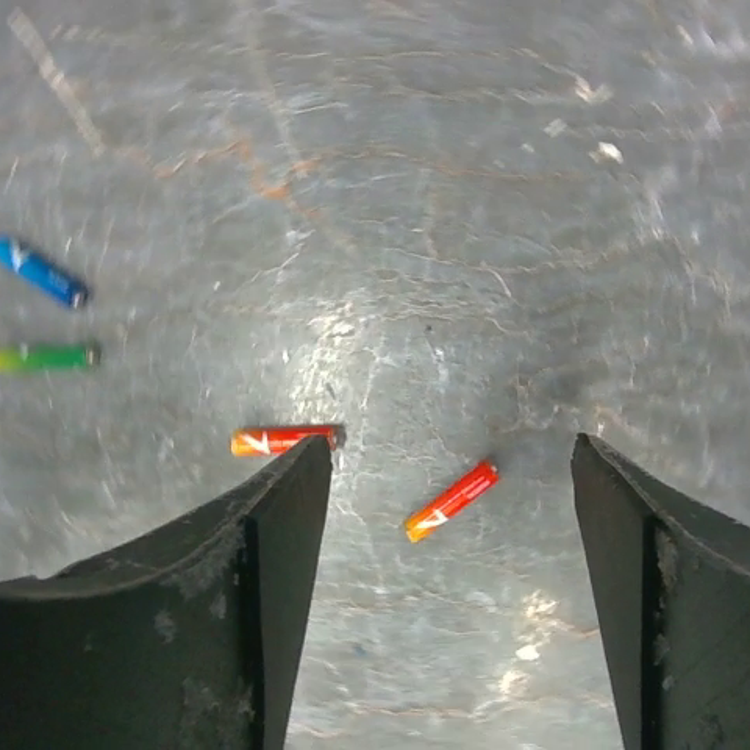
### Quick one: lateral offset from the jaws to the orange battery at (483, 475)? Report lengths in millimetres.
13 mm to the right, approximately.

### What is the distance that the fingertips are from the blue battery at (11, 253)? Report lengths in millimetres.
It measures 222 mm.

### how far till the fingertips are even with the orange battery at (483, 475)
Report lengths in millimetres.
Looks like 42 mm.

